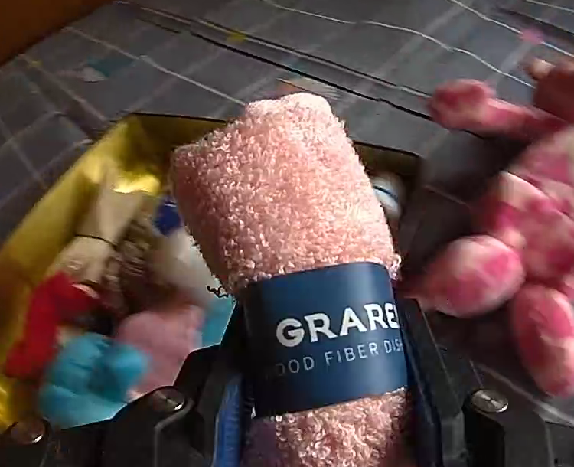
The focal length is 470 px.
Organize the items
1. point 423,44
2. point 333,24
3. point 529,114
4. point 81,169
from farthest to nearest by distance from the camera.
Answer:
point 333,24
point 423,44
point 81,169
point 529,114

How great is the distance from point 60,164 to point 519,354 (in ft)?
1.512

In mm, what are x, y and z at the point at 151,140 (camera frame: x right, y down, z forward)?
(-128, -85, 423)

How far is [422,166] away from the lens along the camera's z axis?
0.288 meters

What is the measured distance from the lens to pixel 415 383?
88 millimetres

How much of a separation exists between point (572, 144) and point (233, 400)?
0.251 m

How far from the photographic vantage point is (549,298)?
8.83 inches

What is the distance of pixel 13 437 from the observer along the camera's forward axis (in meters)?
0.069

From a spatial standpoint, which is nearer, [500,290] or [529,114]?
[500,290]

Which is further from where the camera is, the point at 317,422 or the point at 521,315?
the point at 521,315

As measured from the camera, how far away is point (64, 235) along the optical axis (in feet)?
1.229

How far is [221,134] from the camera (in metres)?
0.104

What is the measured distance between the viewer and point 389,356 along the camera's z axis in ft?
0.290

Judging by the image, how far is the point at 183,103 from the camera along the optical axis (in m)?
0.495

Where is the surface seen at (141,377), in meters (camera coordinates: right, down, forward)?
(-0.072, 0.072, 0.219)

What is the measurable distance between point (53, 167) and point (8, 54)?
0.544 m

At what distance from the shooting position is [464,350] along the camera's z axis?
0.268 m

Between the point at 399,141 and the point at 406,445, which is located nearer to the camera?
the point at 406,445

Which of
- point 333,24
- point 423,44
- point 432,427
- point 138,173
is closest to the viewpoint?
point 432,427

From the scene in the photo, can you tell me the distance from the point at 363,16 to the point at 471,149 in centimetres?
28.8

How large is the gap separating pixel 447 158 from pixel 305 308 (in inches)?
12.46

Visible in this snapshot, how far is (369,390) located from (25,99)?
66.8 cm

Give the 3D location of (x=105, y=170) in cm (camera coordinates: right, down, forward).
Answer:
(-16.3, -5.3, 39.6)
